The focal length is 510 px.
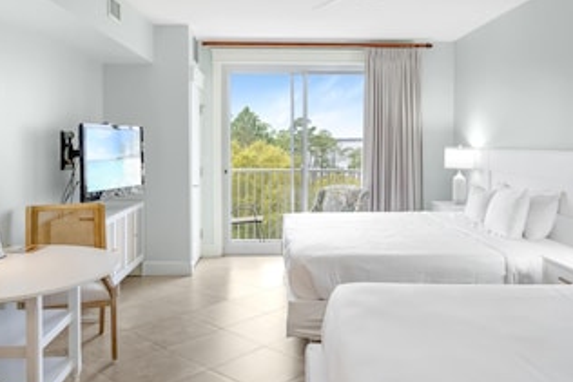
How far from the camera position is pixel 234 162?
602 cm

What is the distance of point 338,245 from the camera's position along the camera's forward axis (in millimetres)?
3459

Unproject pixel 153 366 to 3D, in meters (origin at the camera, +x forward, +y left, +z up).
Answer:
(3.19, 0.80, -1.05)

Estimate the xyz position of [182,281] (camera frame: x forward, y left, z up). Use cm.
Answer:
(500, 100, -85)

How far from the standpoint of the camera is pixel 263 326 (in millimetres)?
3805

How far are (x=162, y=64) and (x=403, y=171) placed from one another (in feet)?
9.35

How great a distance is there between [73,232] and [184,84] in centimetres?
206

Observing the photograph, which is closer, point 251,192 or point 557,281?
point 557,281

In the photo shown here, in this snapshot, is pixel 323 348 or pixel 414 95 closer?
pixel 323 348

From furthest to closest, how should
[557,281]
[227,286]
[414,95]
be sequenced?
[414,95] > [227,286] > [557,281]

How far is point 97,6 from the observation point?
132 inches

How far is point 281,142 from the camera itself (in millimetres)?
5955

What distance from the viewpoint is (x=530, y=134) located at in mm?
4139

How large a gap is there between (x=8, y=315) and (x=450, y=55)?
498cm

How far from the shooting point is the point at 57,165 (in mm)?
4178

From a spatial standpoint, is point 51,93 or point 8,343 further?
point 51,93

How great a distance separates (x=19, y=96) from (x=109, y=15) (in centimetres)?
85

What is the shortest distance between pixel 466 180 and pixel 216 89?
2.95 meters

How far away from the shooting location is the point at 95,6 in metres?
3.33

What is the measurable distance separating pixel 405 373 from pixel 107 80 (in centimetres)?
437

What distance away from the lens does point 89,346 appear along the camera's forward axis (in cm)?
346

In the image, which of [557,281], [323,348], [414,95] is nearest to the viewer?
[323,348]

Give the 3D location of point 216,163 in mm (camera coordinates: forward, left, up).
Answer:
(5890, 801, 333)
